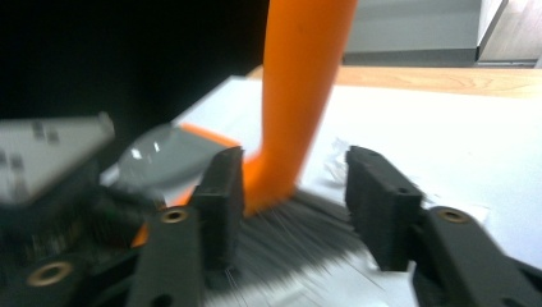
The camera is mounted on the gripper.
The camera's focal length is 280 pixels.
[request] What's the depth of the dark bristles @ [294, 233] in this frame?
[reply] Roughly 269 millimeters.
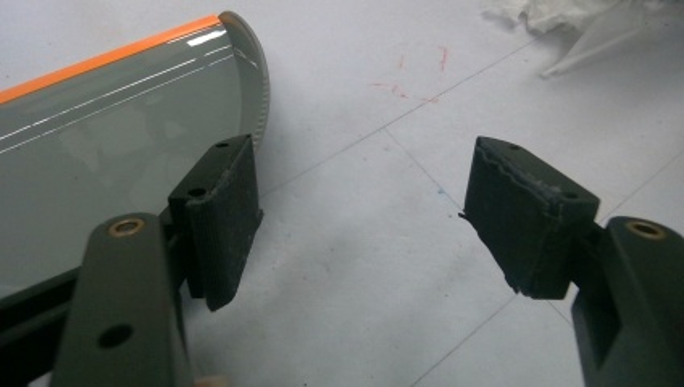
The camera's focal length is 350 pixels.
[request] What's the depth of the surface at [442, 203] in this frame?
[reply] Roughly 153 millimeters.
